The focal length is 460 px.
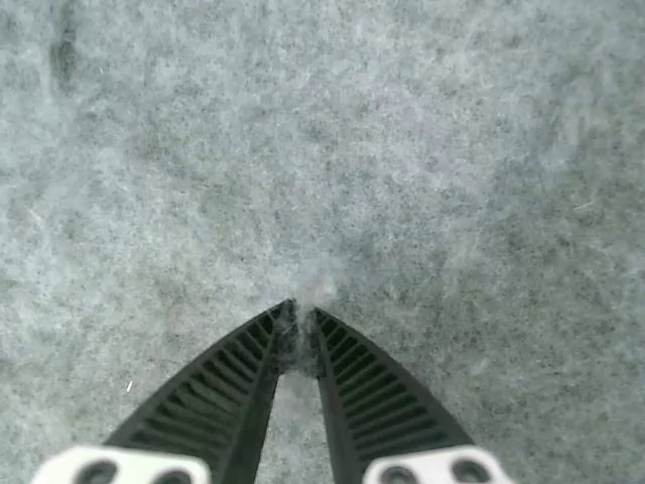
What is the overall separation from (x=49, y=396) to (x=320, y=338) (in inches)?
4.06

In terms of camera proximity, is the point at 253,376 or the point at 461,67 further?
the point at 461,67

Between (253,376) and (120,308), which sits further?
(120,308)

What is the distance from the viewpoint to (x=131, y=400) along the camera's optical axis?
0.486 ft

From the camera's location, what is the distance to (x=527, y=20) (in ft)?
0.466

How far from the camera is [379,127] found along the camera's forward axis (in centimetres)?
14.6

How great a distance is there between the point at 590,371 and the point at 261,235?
0.104 metres

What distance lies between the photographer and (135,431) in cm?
8.2

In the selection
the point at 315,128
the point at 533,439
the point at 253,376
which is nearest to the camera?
the point at 253,376

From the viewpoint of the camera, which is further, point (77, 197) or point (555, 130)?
point (77, 197)

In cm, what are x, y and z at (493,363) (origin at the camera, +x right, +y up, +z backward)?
(5.1, -3.7, -13.3)

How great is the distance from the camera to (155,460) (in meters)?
0.073

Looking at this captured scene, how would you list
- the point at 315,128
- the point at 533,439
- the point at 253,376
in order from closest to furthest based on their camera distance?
1. the point at 253,376
2. the point at 533,439
3. the point at 315,128

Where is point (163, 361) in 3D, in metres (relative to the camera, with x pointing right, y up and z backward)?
(-0.050, -0.040, -0.148)

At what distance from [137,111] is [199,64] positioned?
0.089 ft

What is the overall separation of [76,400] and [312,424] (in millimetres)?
81

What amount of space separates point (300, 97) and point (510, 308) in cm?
9.3

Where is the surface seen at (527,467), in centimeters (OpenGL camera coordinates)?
(5.9, -6.5, -12.9)

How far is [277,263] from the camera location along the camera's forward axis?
0.485 feet

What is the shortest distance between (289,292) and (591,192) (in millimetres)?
95

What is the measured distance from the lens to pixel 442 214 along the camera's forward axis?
14.0cm

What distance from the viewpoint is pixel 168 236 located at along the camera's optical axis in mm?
154

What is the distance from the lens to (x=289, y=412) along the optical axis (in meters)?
0.141
